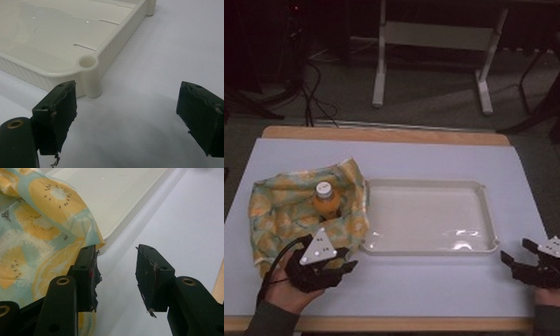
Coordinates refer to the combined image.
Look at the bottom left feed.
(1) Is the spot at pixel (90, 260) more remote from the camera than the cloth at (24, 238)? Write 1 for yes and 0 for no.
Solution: 0
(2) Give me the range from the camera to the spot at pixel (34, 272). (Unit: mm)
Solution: 117
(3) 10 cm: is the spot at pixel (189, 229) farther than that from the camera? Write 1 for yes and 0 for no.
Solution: 1
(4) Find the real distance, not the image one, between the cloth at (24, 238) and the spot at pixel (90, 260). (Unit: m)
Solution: 0.070
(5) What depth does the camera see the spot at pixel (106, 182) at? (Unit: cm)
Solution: 28.1
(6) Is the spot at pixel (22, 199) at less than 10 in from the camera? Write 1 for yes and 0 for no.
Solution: 1
